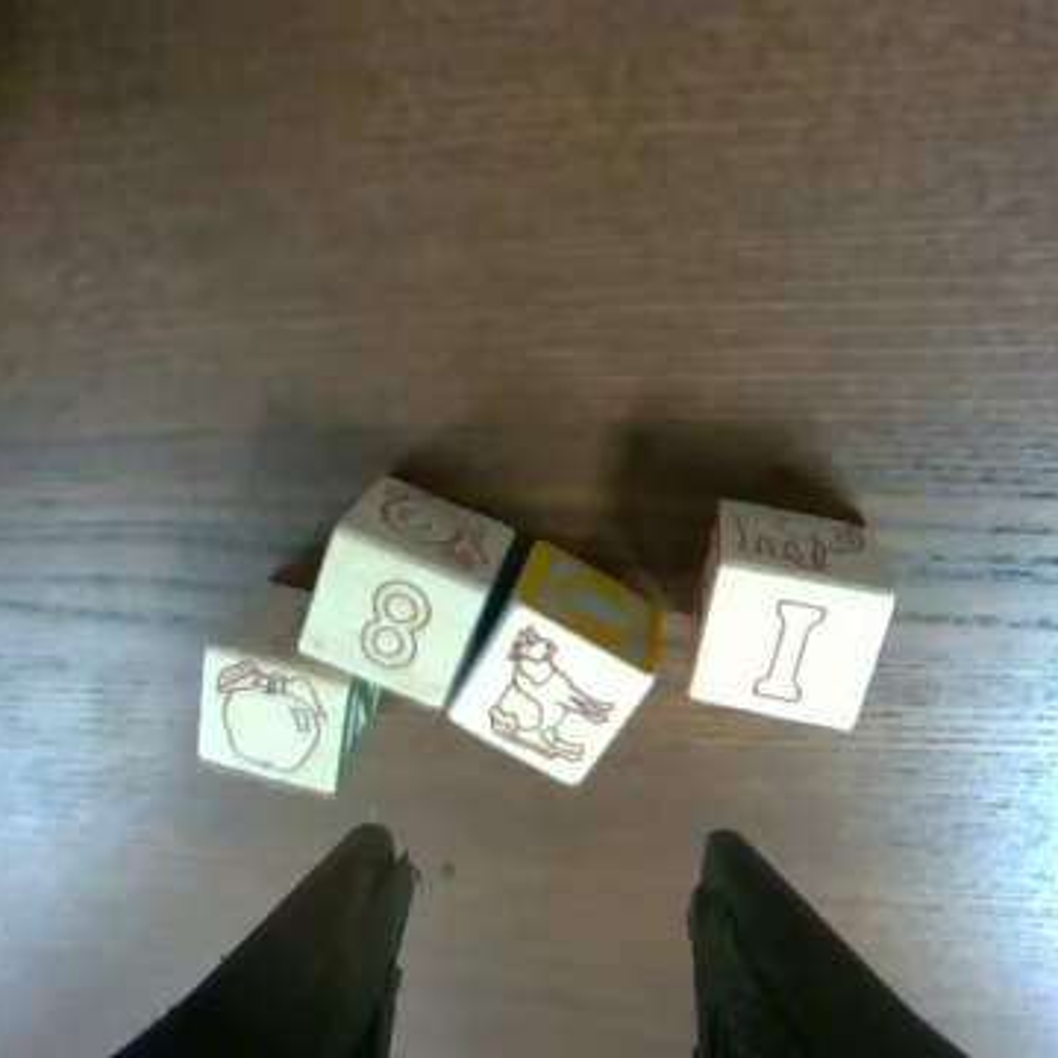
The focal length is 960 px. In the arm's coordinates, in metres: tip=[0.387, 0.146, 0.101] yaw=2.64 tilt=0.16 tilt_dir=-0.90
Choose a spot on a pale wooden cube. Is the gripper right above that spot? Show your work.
Pale wooden cube: pixel (559, 680)
Going straight down, the gripper lands at: (621, 505)
Gap right in the picture ≈ -0.008 m
Gap up in the picture ≈ -0.025 m
Picture right, in the arm's axes = (cos(yaw), sin(yaw)) = (cos(2.64), sin(2.64)) = (-0.877, 0.481)
Picture up, in the arm's axes = (-sin(yaw), cos(yaw)) = (-0.481, -0.877)
Move = gap right * picture right + gap up * picture up = -0.008 * (-0.877, 0.481) + (-0.025) * (-0.481, -0.877) = (0.019, 0.018) m
Target = tip + move = (0.387, 0.146) + (0.019, 0.018) = (0.406, 0.164) m
Length of the move = sqrt(0.019^2 + 0.018^2) = 0.026 m
Lined up (within 0.02 m)? 0.026 >= 0.02, so no
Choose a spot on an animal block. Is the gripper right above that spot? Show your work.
Animal block: pixel (415, 548)
Going straight down, the gripper lands at: (621, 505)
Gap right in the picture ≈ -0.036 m
Gap up in the picture ≈ -0.001 m
Picture right, in the arm's axes = (cos(yaw), sin(yaw)) = (cos(2.64), sin(2.64)) = (-0.877, 0.481)
Picture up, in the arm's axes = (-sin(yaw), cos(yaw)) = (-0.481, -0.877)
Move = gap right * picture right + gap up * picture up = -0.036 * (-0.877, 0.481) + (-0.001) * (-0.481, -0.877) = (0.032, -0.016) m
Target = tip + move = (0.387, 0.146) + (0.032, -0.016) = (0.419, 0.130) m
Length of the move = sqrt(0.032^2 + (-0.016)^2) = 0.036 m
Lined up (within 0.02 m)? 0.036 >= 0.02, so no
